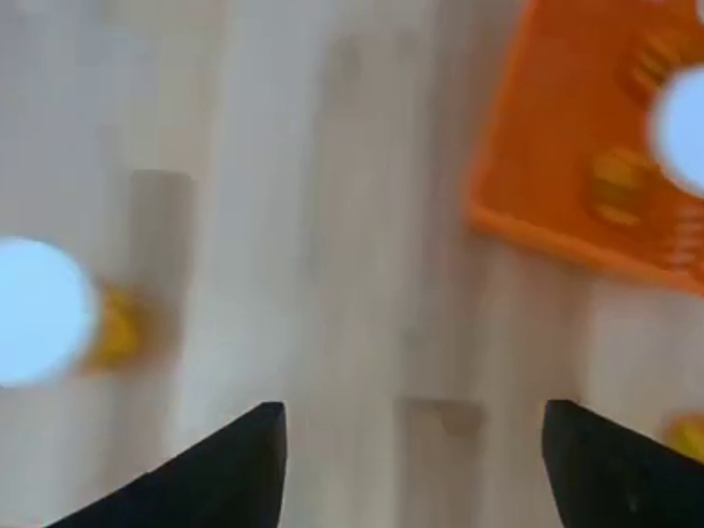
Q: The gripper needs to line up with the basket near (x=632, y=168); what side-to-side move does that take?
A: right: 108 millimetres
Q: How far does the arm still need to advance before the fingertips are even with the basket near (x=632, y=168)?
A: about 173 millimetres
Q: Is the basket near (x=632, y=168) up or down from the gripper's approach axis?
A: up
